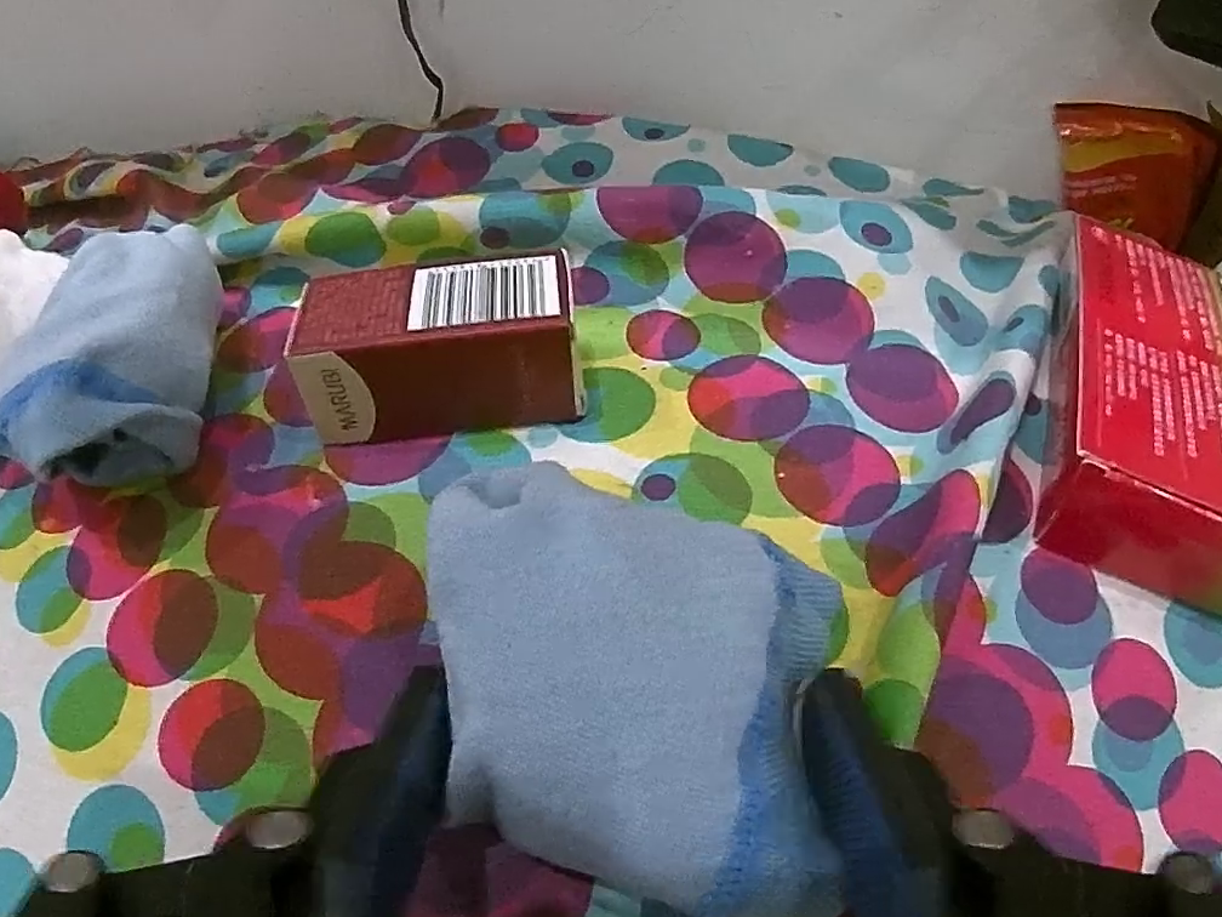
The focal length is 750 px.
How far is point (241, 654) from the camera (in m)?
0.131
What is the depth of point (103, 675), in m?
0.125
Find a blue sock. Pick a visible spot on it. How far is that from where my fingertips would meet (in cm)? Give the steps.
Where the fingertips would meet: pixel (635, 699), depth ≈ 12.9 cm
Blue sock: pixel (620, 666), depth ≈ 9.9 cm
Ahead = object depth − fingertip depth = 9.9 − 12.9 = -3.0 cm
Right of the fingertips ≈ -0.2 cm
Down from the fingertips ≈ -1.3 cm
Total distance = √(ahead² + right² + down²) = √((-3.0)² + (-0.2)² + (-1.3)²) = 3.3 cm
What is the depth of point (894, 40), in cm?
21.7
